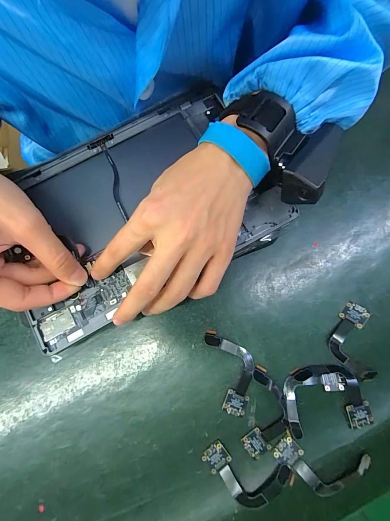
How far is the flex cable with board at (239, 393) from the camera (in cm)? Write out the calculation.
Endpoints: (216, 332), (238, 417)
True size ≈ 7.9 cm
Size in the image = √((238 - 216)² + (417 - 332)²) = 88 px
Focal length ≈ 270 px
Depth = focal length · true size / size in the image = 270 · 7.9 / 88 = 24.2 cm
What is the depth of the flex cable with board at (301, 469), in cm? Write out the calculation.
Endpoints: (272, 450), (365, 473)
True size ≈ 7.9 cm
Size in the image = √((365 - 272)² + (473 - 450)²) = 96 px
Depth = focal length · true size / size in the image = 270 · 7.9 / 96 = 22.2 cm
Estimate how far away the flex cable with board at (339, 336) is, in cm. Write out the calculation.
Endpoints: (352, 302), (361, 380)
True size ≈ 7.2 cm
Size in the image = √((361 - 352)² + (380 - 302)²) = 79 px
Depth = focal length · true size / size in the image = 270 · 7.2 / 79 = 24.6 cm
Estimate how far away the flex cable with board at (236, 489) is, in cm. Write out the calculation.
Endpoints: (203, 452), (290, 485)
True size ≈ 7.6 cm
Size in the image = √((290 - 203)² + (485 - 452)²) = 93 px
Depth = focal length · true size / size in the image = 270 · 7.6 / 93 = 22.1 cm
